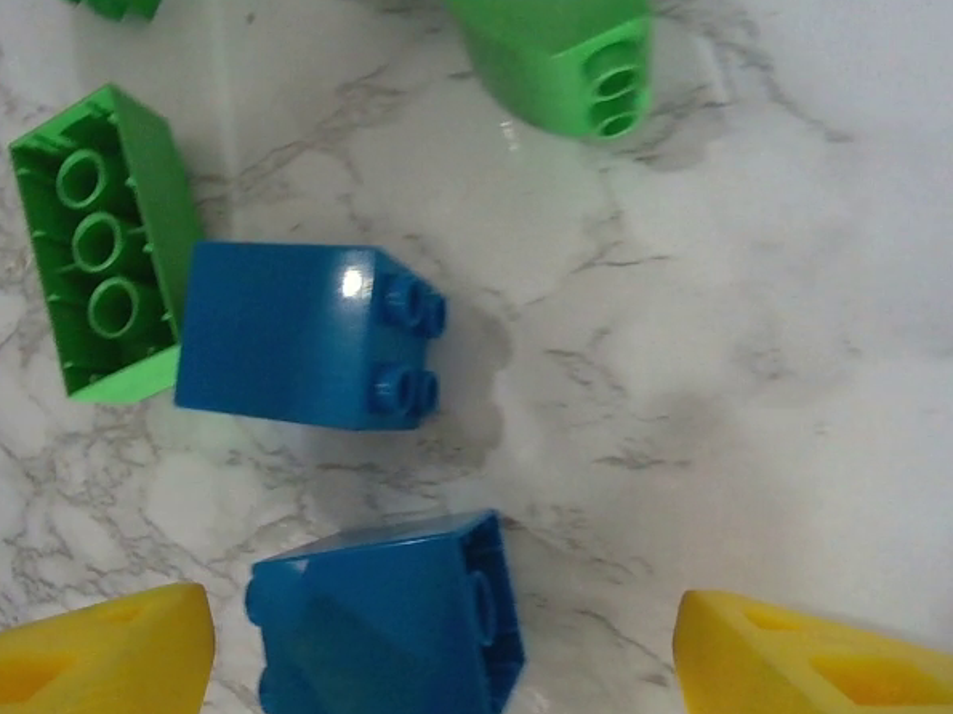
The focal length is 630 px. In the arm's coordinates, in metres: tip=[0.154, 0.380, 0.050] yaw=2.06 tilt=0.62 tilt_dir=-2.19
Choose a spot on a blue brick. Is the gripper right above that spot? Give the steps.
Blue brick: at (377, 647)
Going straight down, the gripper lands at: (456, 611)
Error right in the picture ≈ -0.014 m
Error up in the picture ≈ -0.006 m
Picture right, in the arm's axes = (cos(yaw), sin(yaw)) = (cos(2.06), sin(2.06)) = (-0.470, 0.883)
Picture up, in the arm's axes = (-sin(yaw), cos(yaw)) = (-0.883, -0.470)
Move = error right × picture right + error up × picture up = -0.014 × (-0.470, 0.883) + (-0.006) × (-0.883, -0.470) = (0.012, -0.010) m
Goal = tip + move = (0.154, 0.380) + (0.012, -0.010) = (0.166, 0.370) m
Length of the move = √(0.012² + (-0.010)²) = 0.016 m
Lined up (within 0.02 m)? 0.016 < 0.02, so yes
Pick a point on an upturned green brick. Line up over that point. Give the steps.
Upturned green brick: at (98, 237)
Going straight down, the gripper lands at: (456, 611)
Error right in the picture ≈ -0.087 m
Error up in the picture ≈ 0.073 m
Picture right, in the arm's axes = (cos(yaw), sin(yaw)) = (cos(2.06), sin(2.06)) = (-0.470, 0.883)
Picture up, in the arm's axes = (-sin(yaw), cos(yaw)) = (-0.883, -0.470)
Move = error right × picture right + error up × picture up = -0.087 × (-0.470, 0.883) + 0.073 × (-0.883, -0.470) = (-0.024, -0.111) m
Goal = tip + move = (0.154, 0.380) + (-0.024, -0.111) = (0.130, 0.269) m
Length of the move = √((-0.024)² + (-0.111)²) = 0.114 m
Already lined up (within 0.02 m)? 0.114 ≥ 0.02, so no
